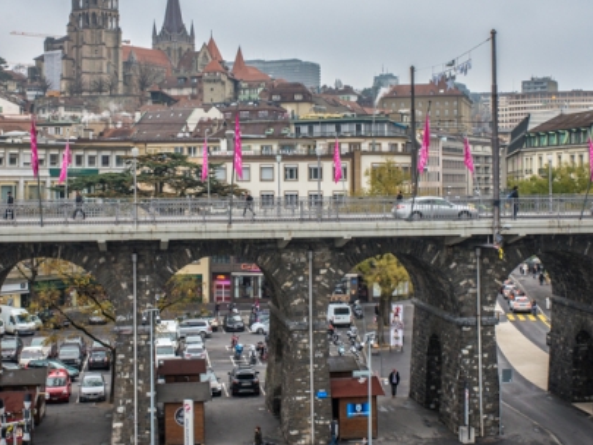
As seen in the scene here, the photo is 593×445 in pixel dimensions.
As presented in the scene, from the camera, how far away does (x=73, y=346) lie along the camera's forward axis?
201ft

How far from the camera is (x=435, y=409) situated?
4599cm

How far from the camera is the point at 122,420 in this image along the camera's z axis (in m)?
37.7

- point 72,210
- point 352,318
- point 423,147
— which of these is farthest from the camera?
point 352,318

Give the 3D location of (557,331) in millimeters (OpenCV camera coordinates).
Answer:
(13710, 5722, 49466)

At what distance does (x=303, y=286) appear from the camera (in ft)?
128

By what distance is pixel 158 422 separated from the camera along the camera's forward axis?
39856 millimetres

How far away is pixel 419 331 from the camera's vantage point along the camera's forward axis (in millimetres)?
46857

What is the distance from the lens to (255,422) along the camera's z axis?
43653 mm

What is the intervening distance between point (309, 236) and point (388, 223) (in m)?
3.33

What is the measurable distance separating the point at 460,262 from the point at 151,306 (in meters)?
13.3

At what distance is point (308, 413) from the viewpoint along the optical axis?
3895 cm

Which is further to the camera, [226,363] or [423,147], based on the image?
[226,363]

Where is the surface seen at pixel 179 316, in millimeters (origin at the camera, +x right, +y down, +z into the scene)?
(-9284, 7467, 73615)

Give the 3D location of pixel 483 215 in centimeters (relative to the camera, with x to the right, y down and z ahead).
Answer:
(811, -29, 4037)

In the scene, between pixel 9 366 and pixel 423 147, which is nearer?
pixel 423 147

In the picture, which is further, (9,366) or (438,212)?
(9,366)

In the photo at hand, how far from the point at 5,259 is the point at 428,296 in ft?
65.2

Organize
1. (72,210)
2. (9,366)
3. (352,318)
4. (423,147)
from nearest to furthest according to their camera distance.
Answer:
(72,210), (423,147), (9,366), (352,318)

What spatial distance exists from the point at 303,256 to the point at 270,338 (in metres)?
8.15

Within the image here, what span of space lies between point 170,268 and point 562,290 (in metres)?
21.4

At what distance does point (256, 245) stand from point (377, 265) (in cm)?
2699

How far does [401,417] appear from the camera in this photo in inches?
1744
